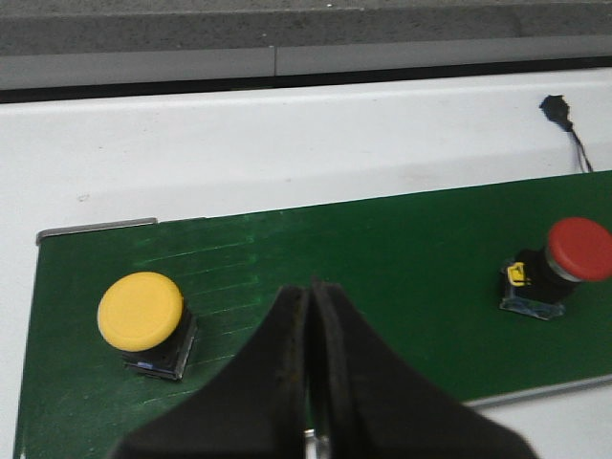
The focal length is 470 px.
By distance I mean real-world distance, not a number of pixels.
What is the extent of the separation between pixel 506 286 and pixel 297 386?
266 millimetres

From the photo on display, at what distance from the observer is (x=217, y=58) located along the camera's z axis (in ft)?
1.478

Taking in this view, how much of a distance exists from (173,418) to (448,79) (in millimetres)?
508

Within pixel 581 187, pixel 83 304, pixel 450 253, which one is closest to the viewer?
pixel 83 304

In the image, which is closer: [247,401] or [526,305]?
[247,401]

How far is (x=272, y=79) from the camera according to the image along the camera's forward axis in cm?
48.8

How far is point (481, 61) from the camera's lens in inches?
20.00

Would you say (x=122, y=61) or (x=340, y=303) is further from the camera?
(x=122, y=61)

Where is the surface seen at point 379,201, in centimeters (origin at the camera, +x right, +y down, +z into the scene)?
(5.3, -0.5, 34.5)

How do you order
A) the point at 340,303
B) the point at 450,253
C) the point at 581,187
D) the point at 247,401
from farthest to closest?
the point at 581,187, the point at 450,253, the point at 340,303, the point at 247,401

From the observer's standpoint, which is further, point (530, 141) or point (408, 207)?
point (530, 141)

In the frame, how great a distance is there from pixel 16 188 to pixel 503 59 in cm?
49.5

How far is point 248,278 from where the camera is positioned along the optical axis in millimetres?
310

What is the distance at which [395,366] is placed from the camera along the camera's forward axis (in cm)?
7.8

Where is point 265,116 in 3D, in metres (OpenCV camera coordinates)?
(-0.041, -0.092, 0.469)

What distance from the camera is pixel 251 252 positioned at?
0.319m

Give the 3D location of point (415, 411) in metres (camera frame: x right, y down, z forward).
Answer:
(0.015, 0.028, 0.064)

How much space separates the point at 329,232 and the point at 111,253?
147 mm

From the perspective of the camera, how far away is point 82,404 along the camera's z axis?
26.6cm

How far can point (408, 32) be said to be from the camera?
1.465 feet

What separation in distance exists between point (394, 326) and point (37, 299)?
0.735ft

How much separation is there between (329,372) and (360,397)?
1.6cm

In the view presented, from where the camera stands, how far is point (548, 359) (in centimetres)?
29.3
